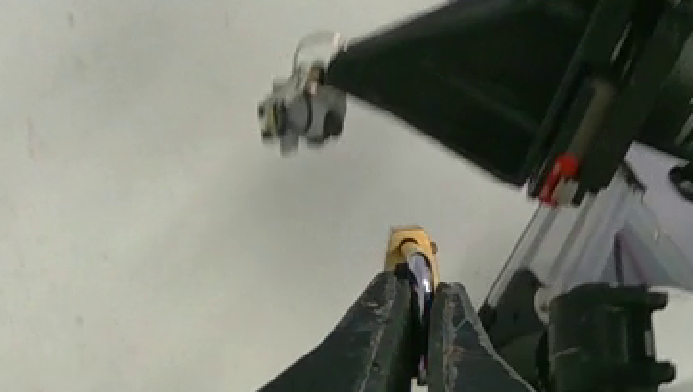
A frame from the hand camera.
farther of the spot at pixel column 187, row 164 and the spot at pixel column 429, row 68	The spot at pixel column 187, row 164.
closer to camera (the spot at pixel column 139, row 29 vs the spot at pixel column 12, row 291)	The spot at pixel column 12, row 291.
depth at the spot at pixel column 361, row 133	0.626 m.
